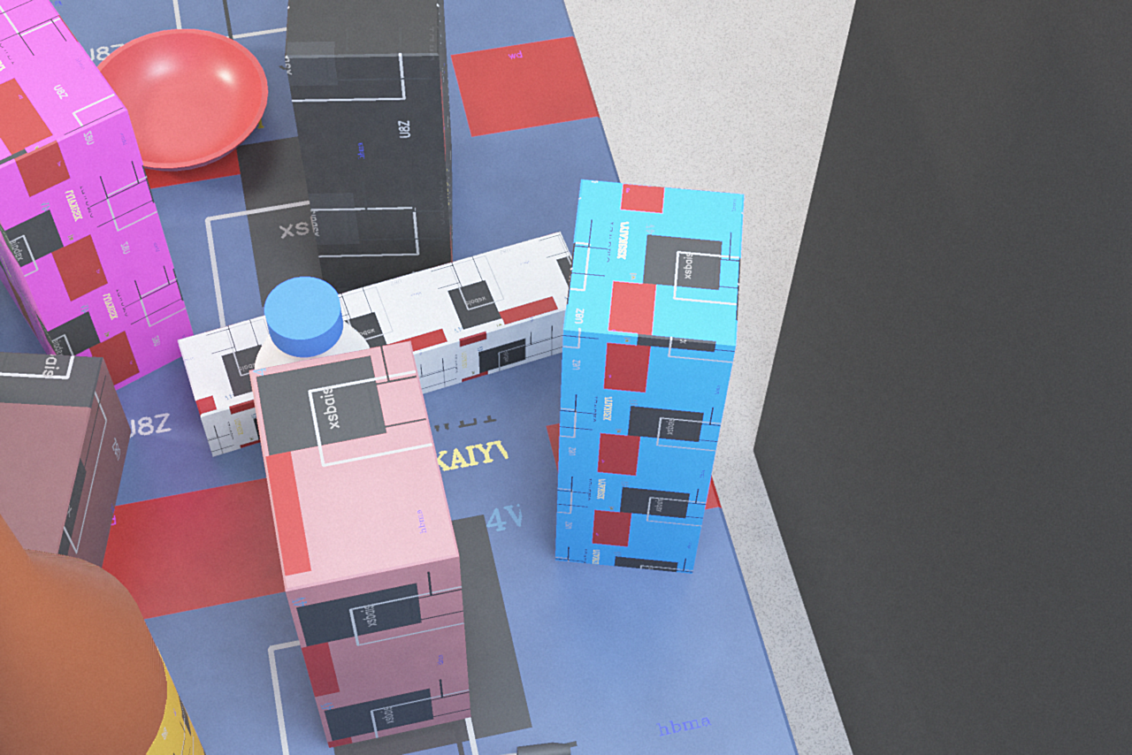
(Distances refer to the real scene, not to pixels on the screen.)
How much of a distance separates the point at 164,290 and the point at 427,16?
179 millimetres

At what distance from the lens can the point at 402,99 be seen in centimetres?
73.6

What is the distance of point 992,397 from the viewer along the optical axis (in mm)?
1024

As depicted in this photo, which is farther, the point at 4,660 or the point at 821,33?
the point at 821,33

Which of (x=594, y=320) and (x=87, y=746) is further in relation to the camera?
(x=594, y=320)

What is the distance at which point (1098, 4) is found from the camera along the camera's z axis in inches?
31.76

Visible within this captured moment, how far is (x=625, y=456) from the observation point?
688mm

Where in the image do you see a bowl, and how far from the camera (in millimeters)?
(187, 95), 913 millimeters

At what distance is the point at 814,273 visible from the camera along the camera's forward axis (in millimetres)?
1340

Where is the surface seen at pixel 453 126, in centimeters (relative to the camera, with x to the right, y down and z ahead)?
(-6.0, -13.4, 91.0)

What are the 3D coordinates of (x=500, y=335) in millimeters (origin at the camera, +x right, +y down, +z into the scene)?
(-31, -20, 802)

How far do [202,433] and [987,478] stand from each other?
50.0cm

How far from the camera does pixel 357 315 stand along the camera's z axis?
799 mm

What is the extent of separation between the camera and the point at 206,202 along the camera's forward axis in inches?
34.64

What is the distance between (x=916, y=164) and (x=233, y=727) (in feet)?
1.897

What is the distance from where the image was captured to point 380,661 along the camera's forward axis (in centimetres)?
66.2

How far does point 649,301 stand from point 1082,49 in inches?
13.06

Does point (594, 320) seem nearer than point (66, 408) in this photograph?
Yes
